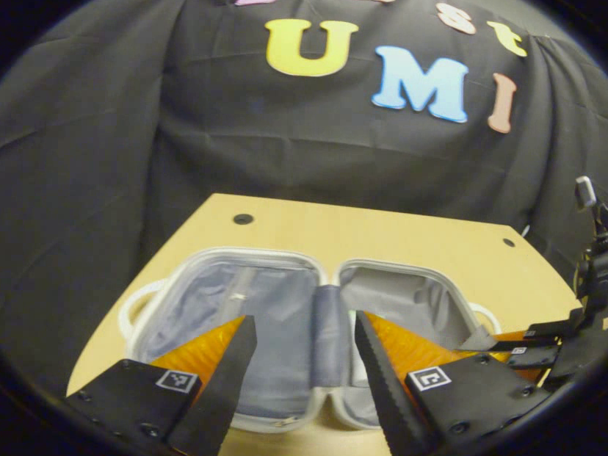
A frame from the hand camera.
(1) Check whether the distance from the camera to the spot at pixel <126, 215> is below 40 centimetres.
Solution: No
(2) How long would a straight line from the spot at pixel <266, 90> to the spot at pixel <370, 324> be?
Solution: Around 93.9 centimetres.
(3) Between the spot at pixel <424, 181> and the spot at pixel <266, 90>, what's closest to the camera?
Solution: The spot at pixel <266, 90>, I think.
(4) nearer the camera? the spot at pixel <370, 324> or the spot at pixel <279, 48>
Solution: The spot at pixel <370, 324> is in front.
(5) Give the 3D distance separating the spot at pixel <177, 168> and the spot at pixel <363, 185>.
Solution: My estimate is 83.9 centimetres.
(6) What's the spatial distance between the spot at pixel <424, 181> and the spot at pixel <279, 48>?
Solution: Best guess: 87.6 centimetres.
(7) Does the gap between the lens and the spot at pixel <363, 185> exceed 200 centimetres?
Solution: No
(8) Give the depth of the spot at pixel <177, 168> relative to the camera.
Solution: 93.8 centimetres.
